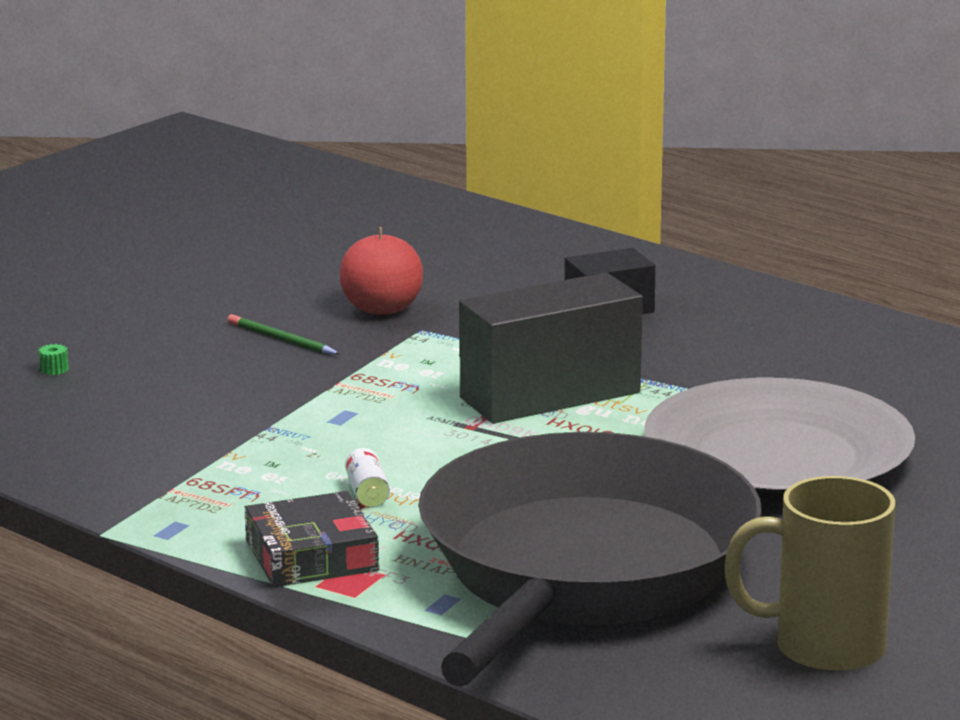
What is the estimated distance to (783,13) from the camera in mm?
5163

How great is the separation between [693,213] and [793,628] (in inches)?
125.96

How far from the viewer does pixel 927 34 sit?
16.932 feet

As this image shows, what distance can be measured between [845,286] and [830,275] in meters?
0.055

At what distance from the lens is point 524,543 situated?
1.927m

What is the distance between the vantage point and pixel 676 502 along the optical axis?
197.2cm

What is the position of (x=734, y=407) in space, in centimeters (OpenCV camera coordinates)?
(20.0, 3.7, 212.7)

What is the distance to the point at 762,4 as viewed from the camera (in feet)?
16.925

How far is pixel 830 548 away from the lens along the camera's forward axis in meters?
1.732

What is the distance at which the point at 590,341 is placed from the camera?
214.0 cm

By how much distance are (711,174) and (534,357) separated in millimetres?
3058

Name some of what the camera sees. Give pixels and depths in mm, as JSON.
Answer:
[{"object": "box", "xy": [311, 538], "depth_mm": 1881}, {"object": "gear", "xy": [53, 359], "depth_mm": 2216}]

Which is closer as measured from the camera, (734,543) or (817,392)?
(734,543)

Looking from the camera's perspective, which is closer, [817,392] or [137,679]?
[817,392]

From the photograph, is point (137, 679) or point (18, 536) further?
point (18, 536)

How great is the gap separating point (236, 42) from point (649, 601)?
11.745 feet

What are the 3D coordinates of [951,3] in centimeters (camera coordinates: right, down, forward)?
(89.5, -67.7, 513.4)

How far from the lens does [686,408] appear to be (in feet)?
6.929
